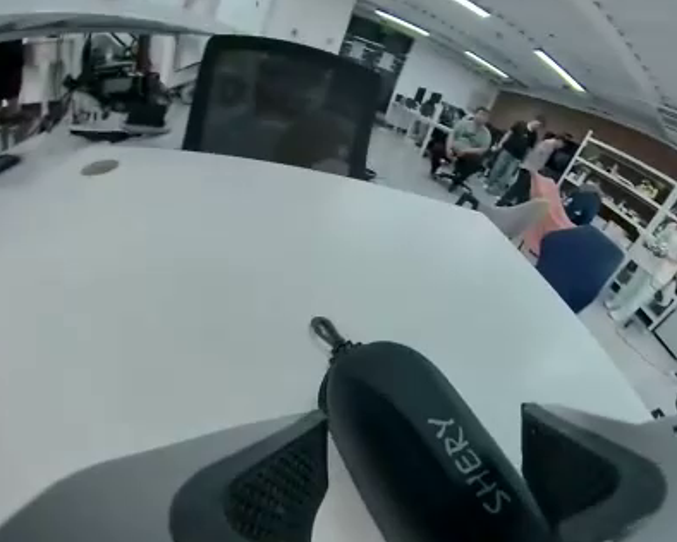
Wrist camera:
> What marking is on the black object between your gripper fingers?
The lettering "SHERY"
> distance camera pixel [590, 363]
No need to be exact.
202 millimeters
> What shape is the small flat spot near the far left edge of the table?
Round, like a disc
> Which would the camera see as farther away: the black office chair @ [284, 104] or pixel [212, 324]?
The black office chair @ [284, 104]
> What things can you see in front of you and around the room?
I can see a white table, a black object between the gripper fingers, chairs, several people, shelves and ceiling lights.
